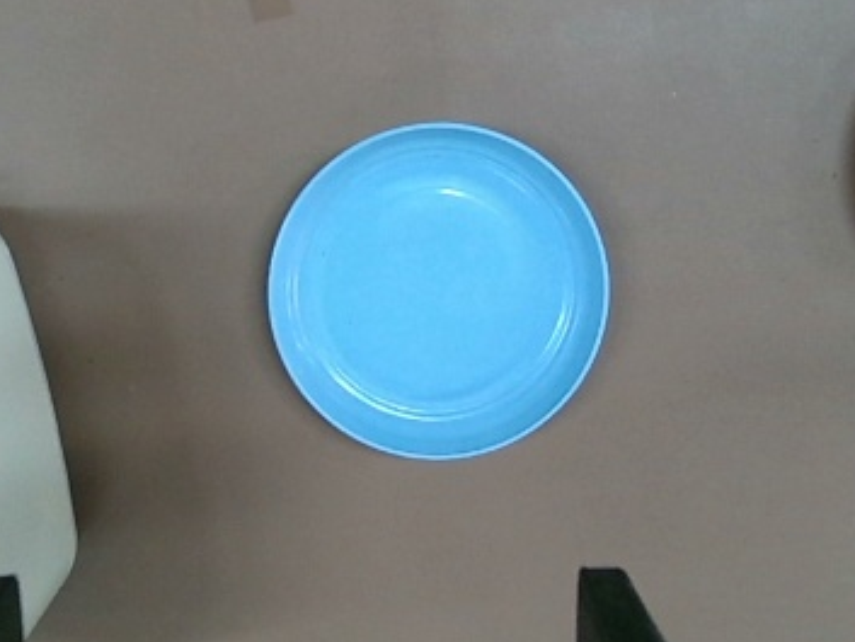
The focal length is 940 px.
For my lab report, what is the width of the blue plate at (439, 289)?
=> 20.0 centimeters.
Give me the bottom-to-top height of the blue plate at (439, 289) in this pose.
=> 1.7 centimeters.
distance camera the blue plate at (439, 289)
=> 56.3 centimeters.
